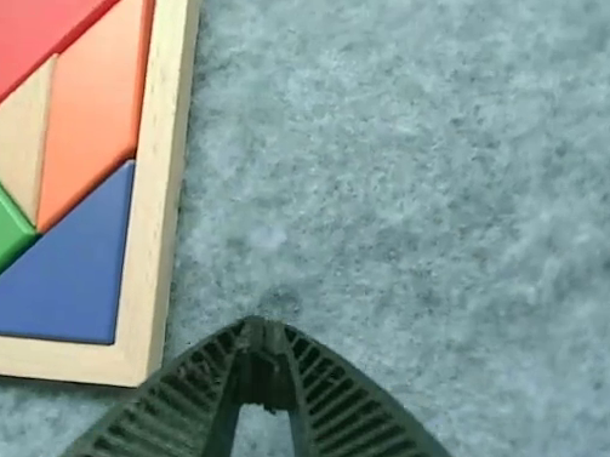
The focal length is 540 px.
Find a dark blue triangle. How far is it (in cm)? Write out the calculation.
Location: (58, 272)
Edges: (36, 242), (115, 328)
Apparent span = √((115 - 36)² + (328 - 242)²) = 117 px
True span ≈ 3.1 cm
Depth = focal length · true span / apparent span = 540 · 3.1 / 117 = 14.3 cm
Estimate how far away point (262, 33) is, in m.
0.15
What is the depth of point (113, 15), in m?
0.15
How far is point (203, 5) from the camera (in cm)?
15.6
